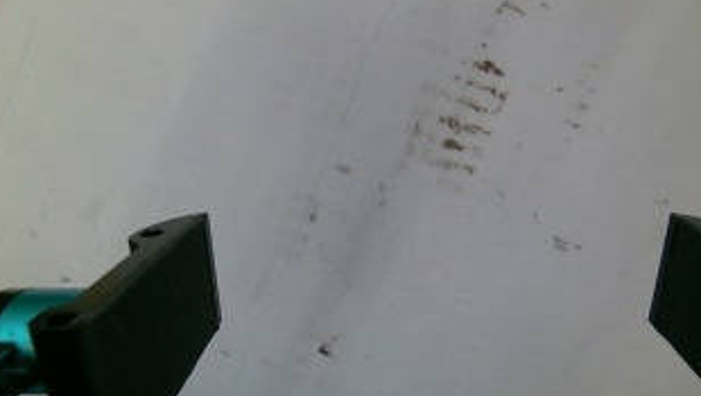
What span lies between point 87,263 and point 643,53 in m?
0.329

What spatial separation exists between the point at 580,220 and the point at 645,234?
0.120 feet

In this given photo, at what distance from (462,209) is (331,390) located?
0.416 ft

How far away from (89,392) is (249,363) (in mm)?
229

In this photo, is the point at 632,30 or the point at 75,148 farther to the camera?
the point at 75,148

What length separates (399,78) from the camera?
267 millimetres

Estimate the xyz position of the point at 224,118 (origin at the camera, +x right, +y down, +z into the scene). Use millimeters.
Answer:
(-68, -43, 280)

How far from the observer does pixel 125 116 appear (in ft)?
0.940

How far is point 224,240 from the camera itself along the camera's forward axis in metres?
0.282

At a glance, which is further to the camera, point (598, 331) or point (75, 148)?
point (75, 148)

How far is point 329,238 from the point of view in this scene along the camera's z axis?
274mm

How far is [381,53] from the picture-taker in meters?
0.268

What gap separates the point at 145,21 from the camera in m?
0.284

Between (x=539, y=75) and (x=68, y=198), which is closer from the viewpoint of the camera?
(x=539, y=75)

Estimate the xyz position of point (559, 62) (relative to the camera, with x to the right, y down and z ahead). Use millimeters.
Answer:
(111, -72, 256)

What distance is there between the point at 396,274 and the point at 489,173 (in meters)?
0.075

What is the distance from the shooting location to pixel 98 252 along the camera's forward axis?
0.956ft

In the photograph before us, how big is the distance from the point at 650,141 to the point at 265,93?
209 millimetres

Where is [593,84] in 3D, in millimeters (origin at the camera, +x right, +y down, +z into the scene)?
(130, -60, 254)

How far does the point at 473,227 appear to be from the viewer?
264mm

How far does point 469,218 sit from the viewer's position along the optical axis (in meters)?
0.264
